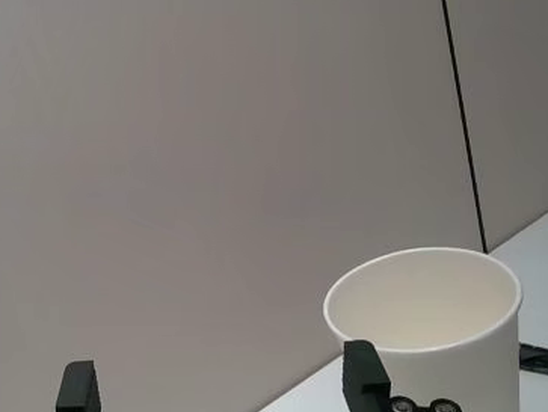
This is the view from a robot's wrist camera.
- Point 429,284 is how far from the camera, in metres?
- 0.323 metres.
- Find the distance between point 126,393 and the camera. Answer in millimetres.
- 355 millimetres.
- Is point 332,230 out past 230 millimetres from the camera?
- Yes.
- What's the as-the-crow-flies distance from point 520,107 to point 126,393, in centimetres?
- 39.2 centimetres.
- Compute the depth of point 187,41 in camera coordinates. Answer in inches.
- 13.4 inches.
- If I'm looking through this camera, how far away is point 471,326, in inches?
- 12.4 inches.
